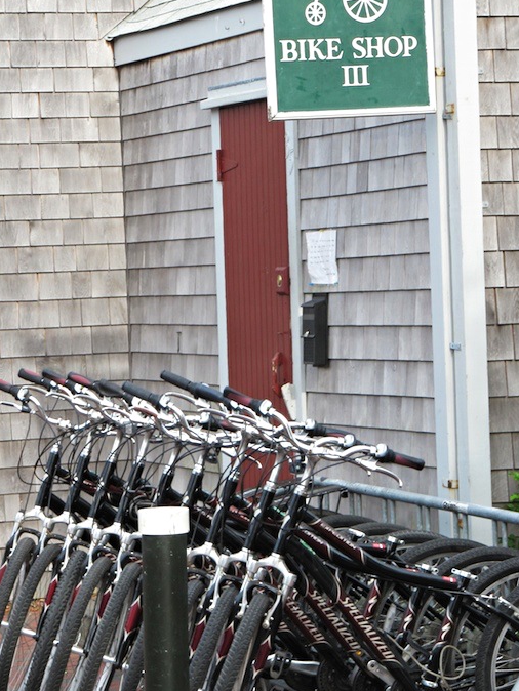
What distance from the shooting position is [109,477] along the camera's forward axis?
1258 centimetres

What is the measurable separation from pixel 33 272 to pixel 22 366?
2.01 ft

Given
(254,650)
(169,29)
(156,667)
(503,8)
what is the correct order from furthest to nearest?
(169,29) > (503,8) > (254,650) > (156,667)

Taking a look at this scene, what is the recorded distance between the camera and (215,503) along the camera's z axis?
11.6 meters

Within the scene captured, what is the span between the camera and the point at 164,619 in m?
7.78

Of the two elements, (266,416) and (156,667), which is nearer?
(156,667)

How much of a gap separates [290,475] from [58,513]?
328 centimetres

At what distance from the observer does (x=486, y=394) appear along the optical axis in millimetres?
13500

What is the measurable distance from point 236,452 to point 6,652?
83.3 inches

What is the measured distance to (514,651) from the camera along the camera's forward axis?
36.7 ft

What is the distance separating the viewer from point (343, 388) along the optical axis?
15.4 m

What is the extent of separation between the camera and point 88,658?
38.0 feet

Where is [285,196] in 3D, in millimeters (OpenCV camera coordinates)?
(142, -811, 16372)

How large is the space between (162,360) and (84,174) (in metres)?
1.34

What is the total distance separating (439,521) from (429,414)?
0.52 meters

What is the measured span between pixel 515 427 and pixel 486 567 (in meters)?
2.43

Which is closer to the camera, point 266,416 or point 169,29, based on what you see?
point 266,416

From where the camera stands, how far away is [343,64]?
43.0ft

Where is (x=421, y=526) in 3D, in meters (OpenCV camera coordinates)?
(0.74, 0.83, 13.75)

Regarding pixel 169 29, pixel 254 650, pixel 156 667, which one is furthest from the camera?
pixel 169 29

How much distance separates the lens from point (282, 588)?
10.3 metres

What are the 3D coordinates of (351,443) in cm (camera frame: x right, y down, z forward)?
(32, 34, 1045)
